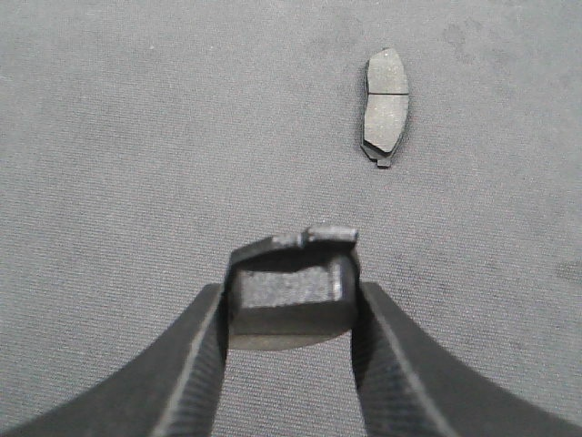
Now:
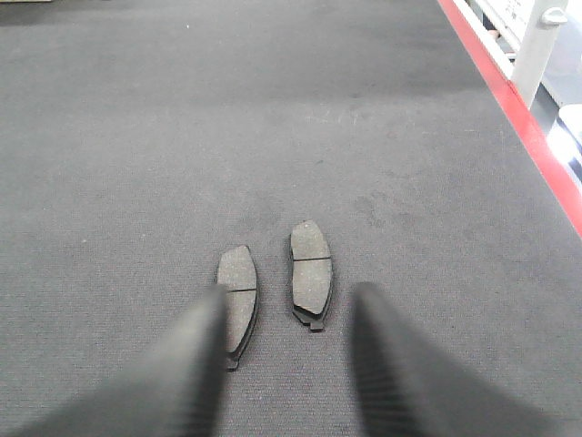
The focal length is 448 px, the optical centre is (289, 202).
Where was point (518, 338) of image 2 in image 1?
out of view
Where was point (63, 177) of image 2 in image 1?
out of view
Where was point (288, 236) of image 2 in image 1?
[365, 64]
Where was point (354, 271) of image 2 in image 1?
[430, 111]
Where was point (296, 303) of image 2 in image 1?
[366, 138]
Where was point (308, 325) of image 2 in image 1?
[375, 161]
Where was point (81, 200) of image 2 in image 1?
[145, 0]
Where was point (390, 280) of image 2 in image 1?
[468, 124]
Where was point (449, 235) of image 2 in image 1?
[544, 80]
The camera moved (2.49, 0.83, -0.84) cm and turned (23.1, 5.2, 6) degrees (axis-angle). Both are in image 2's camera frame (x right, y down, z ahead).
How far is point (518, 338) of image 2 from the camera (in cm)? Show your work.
Match in image 1: out of view, so can't triangulate
Depth ≈ 34.4 cm
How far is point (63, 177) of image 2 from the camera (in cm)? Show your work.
Match in image 1: out of view, so can't triangulate
Depth ≈ 49.9 cm
